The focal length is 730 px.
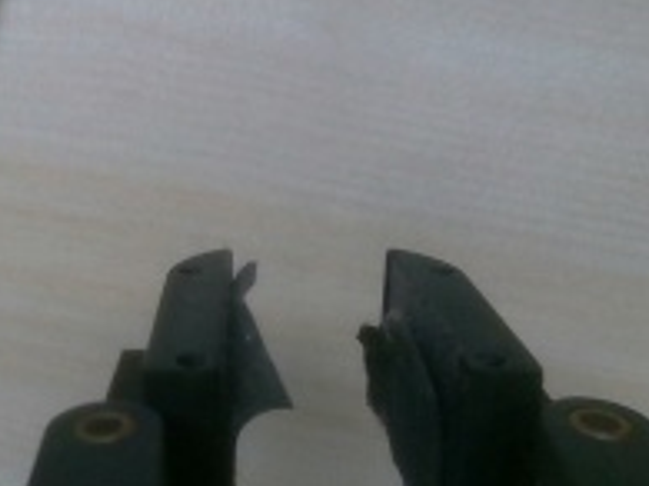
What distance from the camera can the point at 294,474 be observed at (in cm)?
15.0

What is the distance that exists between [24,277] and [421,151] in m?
0.09

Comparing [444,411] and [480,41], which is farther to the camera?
[480,41]

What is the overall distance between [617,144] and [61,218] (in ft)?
0.37

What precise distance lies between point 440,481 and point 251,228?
3.17 inches

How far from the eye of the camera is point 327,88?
0.483 ft

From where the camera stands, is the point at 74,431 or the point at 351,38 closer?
the point at 74,431

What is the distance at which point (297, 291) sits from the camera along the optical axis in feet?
0.49

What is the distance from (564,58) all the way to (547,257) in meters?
0.04

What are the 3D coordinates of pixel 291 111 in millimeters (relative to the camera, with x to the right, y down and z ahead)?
(-7, -27, 147)

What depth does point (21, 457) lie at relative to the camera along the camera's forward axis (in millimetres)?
149

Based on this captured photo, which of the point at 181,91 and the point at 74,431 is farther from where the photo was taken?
the point at 181,91

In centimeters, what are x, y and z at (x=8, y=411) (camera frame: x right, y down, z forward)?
(-6.8, 3.6, 14.9)

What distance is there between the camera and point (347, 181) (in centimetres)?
14.8

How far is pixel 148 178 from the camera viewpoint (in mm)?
147

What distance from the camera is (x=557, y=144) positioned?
0.15 metres

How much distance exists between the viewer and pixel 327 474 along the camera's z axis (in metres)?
0.15

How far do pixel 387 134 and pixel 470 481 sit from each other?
0.281ft

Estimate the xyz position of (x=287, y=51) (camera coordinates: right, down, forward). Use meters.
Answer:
(-0.008, -0.038, 0.147)

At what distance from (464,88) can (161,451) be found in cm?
10.5

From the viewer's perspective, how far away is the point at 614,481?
63mm
